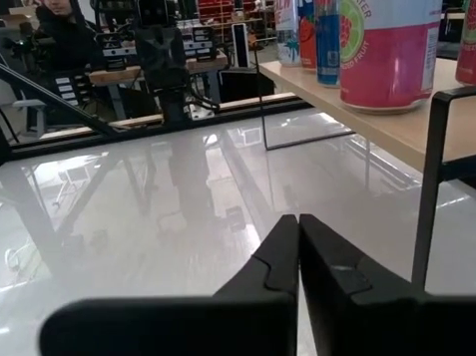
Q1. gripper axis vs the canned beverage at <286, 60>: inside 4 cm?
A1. no

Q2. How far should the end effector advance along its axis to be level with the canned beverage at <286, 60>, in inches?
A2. roughly 15.1 in

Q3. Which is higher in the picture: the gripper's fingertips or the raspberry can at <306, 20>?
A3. the raspberry can at <306, 20>

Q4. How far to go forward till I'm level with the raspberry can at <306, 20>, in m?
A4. roughly 0.316 m

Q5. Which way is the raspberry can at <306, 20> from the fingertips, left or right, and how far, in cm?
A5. right by 3.4 cm

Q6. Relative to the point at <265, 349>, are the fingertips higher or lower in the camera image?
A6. higher

